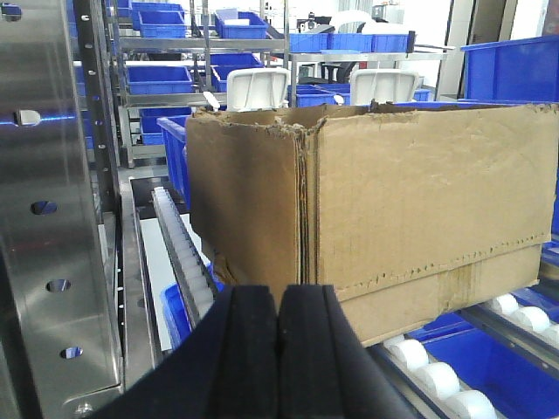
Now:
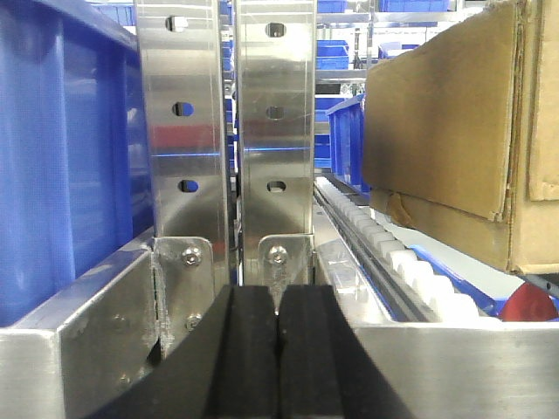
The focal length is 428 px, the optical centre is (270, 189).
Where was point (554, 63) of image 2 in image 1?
[329, 194]
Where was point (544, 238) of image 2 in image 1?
hidden
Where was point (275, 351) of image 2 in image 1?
on the gripper
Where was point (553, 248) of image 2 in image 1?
hidden
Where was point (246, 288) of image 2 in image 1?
on the gripper
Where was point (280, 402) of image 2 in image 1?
on the gripper
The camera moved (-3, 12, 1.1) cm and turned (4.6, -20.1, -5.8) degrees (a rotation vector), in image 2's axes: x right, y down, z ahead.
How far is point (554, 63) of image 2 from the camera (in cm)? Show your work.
Match in image 1: (329, 194)
Lens distortion: small
With the camera's turn undone = (329, 194) rotated by (-4.6, 20.1, 5.8) degrees = (495, 247)
Parallax in y = 247 - 63 = 184 px
Pixels from centre = 247 - 189 = 58 px
Depth = (focal length × move down - pixels from centre × move ahead) / parallax = (428 × 12 - 58 × 1.1) / 184 = (5136 - 63.8) / 184 = 5072.2 / 184 = 27.6 cm
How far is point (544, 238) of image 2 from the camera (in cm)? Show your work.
Match in image 1: hidden, so can't triangulate
Depth by eye ≈ 29.5 cm
